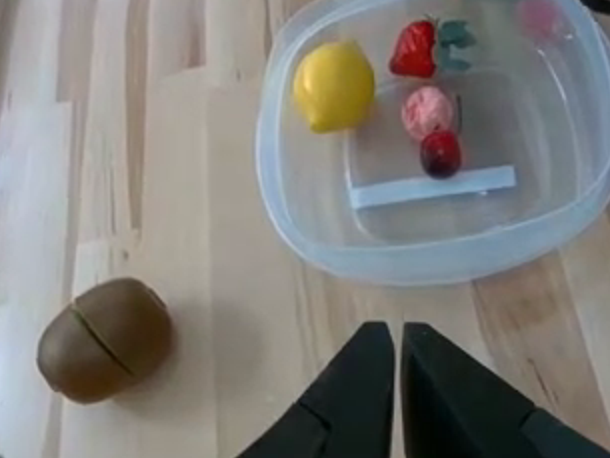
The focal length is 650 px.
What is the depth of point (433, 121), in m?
0.322
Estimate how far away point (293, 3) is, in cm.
41.3
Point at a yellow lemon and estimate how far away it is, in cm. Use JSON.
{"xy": [333, 89], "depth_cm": 34.2}
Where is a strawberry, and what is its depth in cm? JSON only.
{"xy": [417, 49], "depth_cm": 34.4}
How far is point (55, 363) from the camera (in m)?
0.300
